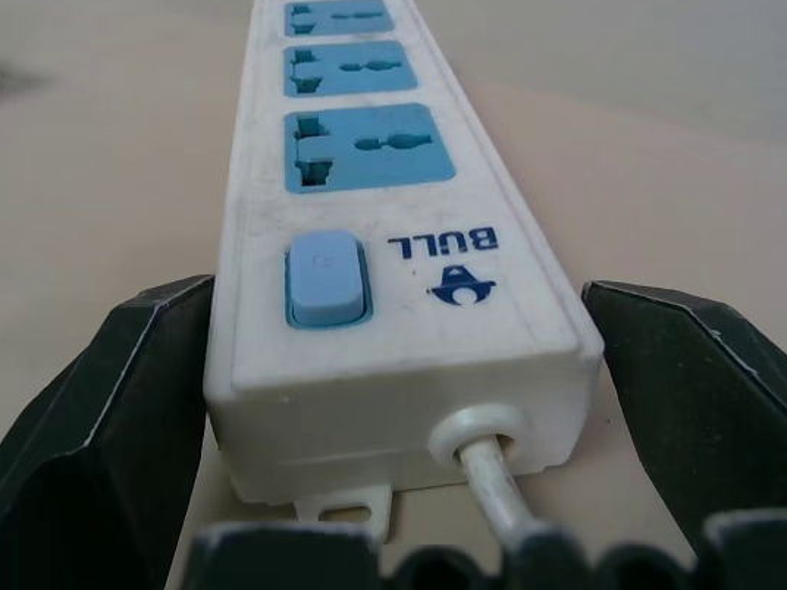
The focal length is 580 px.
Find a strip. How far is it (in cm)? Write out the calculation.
Location: (386, 223)
Endpoints: (222, 239), (568, 282)
Span in the image = √((568 − 222)² + (282 − 239)²) = 349 px
Physical span ≈ 5.8 cm
Depth = focal length × physical span ÷ span in the image = 580 × 5.8 ÷ 349 = 9.6 cm
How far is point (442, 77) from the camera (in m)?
0.15
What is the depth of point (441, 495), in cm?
9.7
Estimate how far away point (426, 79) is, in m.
0.15
